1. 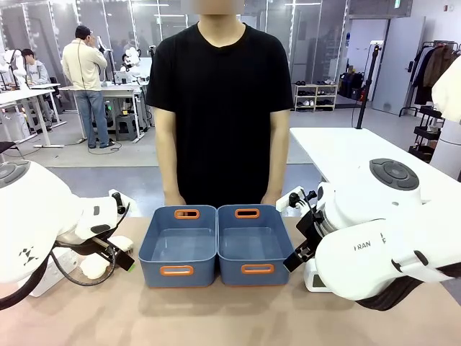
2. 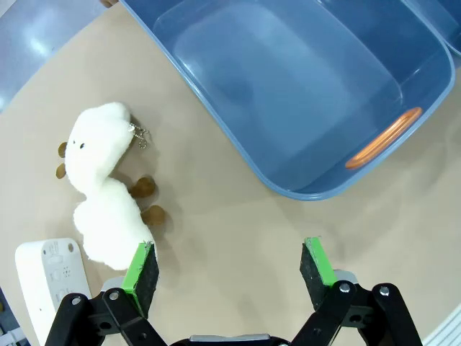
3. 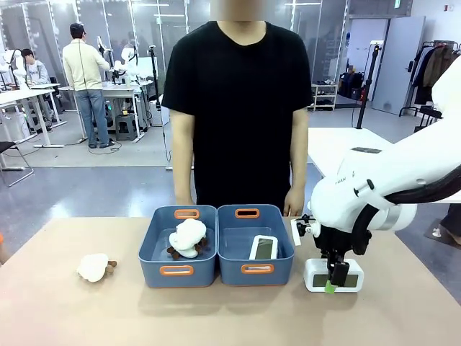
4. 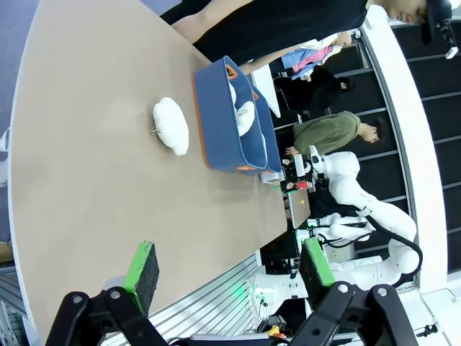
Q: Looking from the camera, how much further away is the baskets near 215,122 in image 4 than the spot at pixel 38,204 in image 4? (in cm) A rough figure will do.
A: Around 35 cm
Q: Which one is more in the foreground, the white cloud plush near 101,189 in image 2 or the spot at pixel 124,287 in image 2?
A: The spot at pixel 124,287 in image 2
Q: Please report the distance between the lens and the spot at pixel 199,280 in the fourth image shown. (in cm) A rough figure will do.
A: Around 52 cm
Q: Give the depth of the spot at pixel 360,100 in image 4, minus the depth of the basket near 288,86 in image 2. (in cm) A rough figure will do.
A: 397 cm
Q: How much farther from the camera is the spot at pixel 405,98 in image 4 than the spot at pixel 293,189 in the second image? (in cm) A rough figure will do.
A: 331 cm
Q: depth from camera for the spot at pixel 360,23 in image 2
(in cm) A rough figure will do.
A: Around 23 cm
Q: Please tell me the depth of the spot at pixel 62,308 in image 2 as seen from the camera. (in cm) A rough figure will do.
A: Around 8 cm
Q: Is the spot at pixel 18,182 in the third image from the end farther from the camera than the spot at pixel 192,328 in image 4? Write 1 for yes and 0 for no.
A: 0
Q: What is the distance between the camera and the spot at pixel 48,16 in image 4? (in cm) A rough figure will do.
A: Around 27 cm
